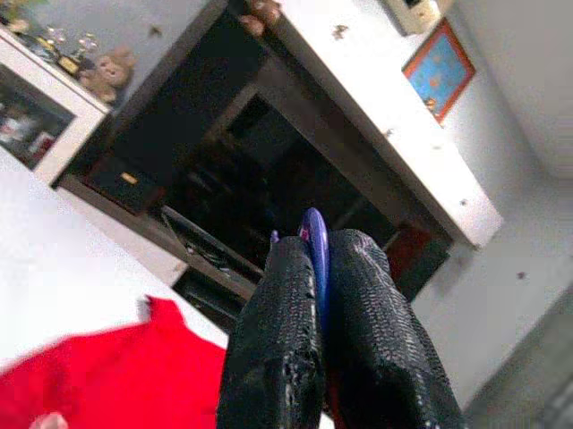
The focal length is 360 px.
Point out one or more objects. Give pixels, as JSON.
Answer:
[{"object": "hanger", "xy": [313, 244]}]

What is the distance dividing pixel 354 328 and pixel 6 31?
1481 millimetres

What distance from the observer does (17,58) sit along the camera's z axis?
1.087 m

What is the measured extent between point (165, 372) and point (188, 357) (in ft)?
0.257

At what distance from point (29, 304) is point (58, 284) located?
77mm

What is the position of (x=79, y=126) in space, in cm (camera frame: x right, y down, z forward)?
(-68.9, -27.8, 118.8)

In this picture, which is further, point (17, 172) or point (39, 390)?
point (17, 172)

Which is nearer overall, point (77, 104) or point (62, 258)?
point (62, 258)

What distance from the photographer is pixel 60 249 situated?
57.2cm

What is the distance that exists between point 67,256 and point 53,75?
84.0cm

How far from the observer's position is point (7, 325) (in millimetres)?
357

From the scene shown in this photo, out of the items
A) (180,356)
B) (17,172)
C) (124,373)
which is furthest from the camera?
(17,172)

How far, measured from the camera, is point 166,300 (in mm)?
651

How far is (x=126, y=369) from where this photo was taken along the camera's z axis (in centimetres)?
40.1

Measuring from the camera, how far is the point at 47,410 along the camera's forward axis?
0.958 feet

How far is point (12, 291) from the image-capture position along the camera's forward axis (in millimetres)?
410

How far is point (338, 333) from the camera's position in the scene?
0.064 meters

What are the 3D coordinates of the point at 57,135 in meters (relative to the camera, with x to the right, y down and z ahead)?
(-0.769, -0.251, 1.203)
